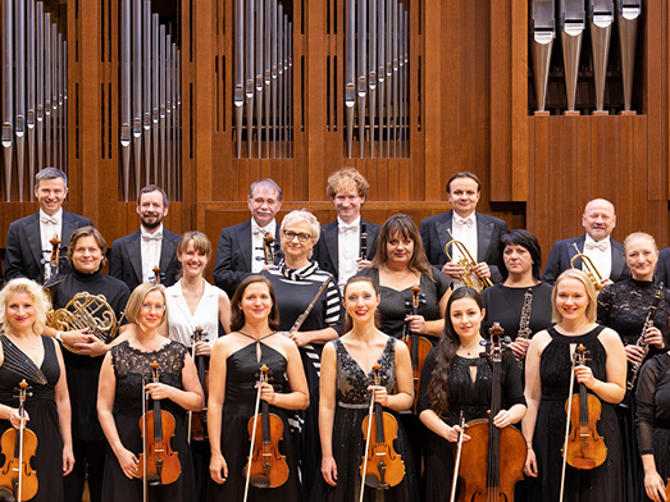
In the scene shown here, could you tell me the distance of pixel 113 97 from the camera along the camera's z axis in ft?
18.1

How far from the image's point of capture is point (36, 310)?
393 cm

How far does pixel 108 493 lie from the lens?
13.0 feet

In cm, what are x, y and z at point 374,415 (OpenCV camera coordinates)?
(12, 50, 385)

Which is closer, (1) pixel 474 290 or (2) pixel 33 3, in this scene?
(1) pixel 474 290

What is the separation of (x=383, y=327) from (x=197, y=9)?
6.93ft

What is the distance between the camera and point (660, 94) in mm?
5703

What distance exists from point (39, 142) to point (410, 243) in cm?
207

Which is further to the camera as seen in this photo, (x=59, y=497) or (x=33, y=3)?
(x=33, y=3)

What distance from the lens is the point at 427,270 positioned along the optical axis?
423 cm

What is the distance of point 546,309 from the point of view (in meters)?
4.19

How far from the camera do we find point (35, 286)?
3.97 metres

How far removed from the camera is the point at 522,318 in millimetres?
4152

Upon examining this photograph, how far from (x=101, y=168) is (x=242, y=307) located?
1.81 metres

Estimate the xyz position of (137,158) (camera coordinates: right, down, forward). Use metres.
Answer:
(-0.87, -0.41, 5.52)

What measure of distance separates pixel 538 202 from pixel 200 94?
1.57 metres

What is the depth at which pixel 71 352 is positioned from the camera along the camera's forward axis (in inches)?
168

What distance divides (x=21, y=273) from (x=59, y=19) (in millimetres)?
1390

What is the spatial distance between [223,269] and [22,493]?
4.36 feet

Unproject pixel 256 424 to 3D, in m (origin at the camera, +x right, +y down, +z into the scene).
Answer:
(-0.24, 0.54, 3.86)
